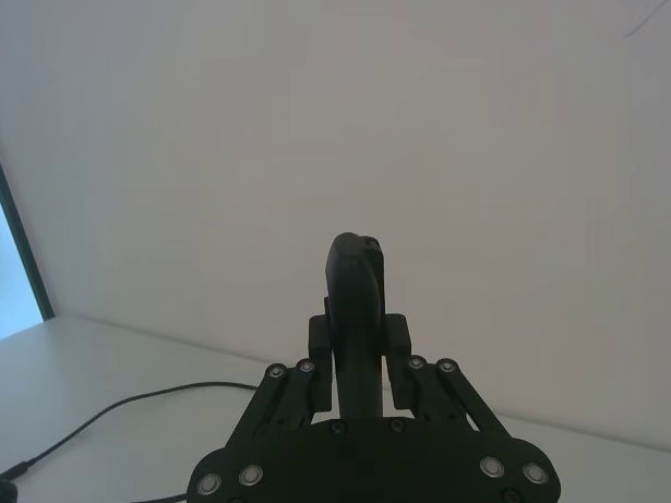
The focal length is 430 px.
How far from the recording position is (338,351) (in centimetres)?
16.0

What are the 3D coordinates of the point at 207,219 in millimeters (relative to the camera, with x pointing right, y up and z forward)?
(-173, 43, 583)

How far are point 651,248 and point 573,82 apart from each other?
14.7cm

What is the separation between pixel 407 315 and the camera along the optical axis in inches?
18.87

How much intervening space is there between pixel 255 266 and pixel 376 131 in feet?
0.826

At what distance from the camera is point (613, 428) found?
0.406 m

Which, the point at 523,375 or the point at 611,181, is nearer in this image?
the point at 611,181

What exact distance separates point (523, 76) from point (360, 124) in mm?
151

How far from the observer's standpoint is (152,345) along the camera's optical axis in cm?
69.9

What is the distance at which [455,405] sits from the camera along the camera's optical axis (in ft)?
0.436

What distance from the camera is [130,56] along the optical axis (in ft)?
1.798

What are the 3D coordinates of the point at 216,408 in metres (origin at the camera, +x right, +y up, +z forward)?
(-0.149, -0.197, 0.537)

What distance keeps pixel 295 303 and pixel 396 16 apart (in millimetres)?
348

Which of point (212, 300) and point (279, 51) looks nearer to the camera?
point (279, 51)

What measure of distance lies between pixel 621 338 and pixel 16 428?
2.308ft

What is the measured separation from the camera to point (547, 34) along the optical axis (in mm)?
327

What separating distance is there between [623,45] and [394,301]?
30.5 centimetres

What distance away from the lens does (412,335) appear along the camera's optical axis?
19.14 inches

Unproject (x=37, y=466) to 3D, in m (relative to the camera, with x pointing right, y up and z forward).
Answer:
(-0.337, -0.244, 0.484)

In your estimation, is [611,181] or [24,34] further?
[24,34]

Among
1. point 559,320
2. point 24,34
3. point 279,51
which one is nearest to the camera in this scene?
point 559,320

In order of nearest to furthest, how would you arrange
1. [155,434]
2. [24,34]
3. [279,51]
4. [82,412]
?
[279,51] → [155,434] → [82,412] → [24,34]

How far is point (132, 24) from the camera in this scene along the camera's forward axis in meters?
0.528
